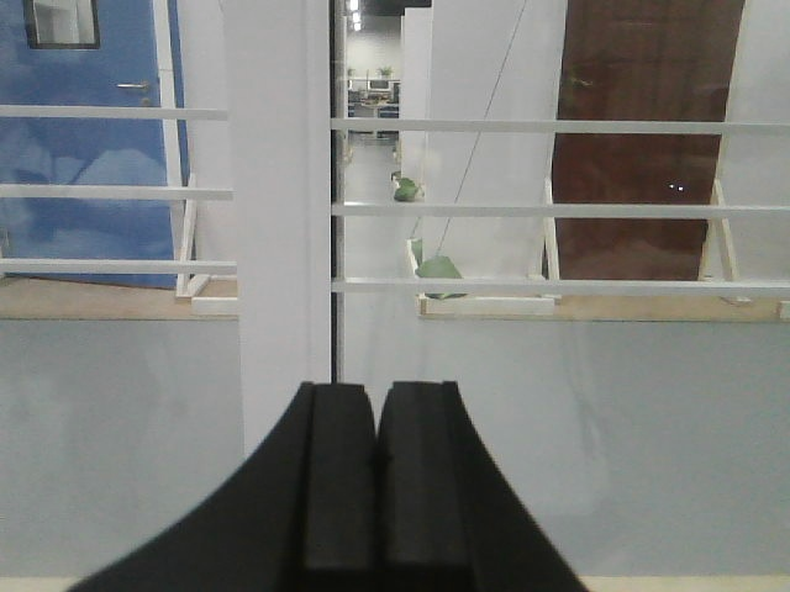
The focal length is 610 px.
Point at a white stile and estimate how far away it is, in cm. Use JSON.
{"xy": [282, 210], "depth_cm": 48.0}
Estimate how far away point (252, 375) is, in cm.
51.9
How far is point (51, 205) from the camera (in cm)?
51.8
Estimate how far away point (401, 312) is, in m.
0.523
